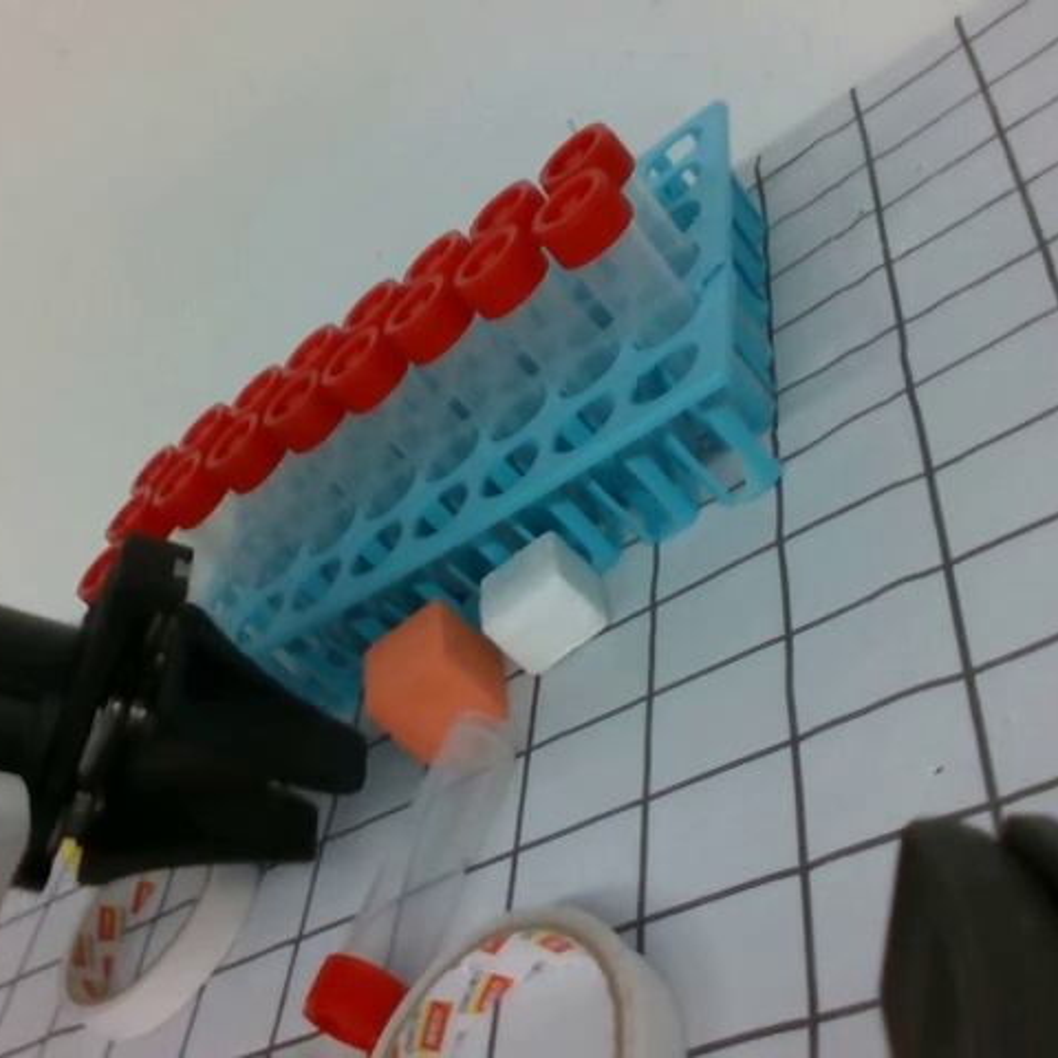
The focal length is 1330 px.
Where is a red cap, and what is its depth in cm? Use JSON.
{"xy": [596, 148], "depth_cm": 41.6}
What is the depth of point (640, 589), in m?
0.427
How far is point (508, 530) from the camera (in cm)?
44.1
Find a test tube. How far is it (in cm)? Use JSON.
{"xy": [452, 347], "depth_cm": 43.6}
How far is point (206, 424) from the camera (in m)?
0.519
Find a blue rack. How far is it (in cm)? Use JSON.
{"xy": [620, 461], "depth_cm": 41.5}
